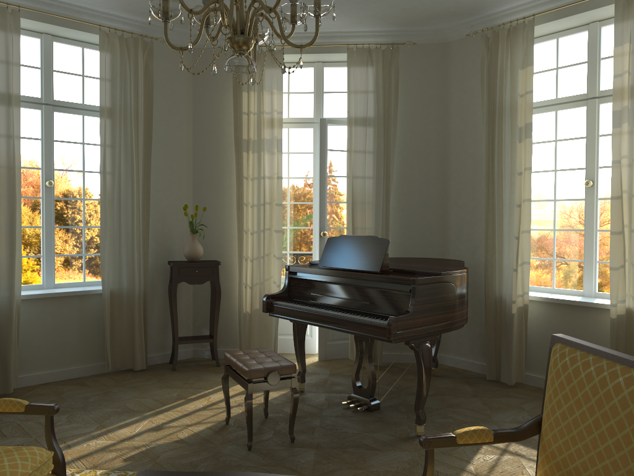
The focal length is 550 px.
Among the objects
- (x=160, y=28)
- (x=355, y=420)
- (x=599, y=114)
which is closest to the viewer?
(x=355, y=420)

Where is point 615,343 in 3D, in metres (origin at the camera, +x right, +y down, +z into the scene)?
(2.44, 0.86, 4.49)

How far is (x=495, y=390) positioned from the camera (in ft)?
16.6

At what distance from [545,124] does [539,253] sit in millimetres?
1280

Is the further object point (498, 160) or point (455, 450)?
point (498, 160)

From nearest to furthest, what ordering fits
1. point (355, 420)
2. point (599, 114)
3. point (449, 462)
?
point (449, 462), point (355, 420), point (599, 114)

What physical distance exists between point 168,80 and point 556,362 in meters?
5.12

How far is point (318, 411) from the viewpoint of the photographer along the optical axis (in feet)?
14.7

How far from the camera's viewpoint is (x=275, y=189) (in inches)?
238

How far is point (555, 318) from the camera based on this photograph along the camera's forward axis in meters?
5.07

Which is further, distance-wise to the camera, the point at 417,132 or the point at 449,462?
the point at 417,132

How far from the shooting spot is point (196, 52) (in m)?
6.16

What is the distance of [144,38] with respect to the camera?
228 inches

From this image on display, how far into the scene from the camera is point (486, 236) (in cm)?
534

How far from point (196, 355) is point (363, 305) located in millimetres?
2789

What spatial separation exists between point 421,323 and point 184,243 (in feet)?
10.6

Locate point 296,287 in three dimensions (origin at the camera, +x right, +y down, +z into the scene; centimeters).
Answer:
(-18, 44, 484)

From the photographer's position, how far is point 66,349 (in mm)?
5362

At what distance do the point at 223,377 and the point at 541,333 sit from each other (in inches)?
118

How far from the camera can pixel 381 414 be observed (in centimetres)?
441

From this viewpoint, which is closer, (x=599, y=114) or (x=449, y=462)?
(x=449, y=462)

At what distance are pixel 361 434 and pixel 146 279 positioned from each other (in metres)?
2.89

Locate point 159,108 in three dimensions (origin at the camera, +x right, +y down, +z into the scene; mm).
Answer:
(-1700, -1399, 5924)
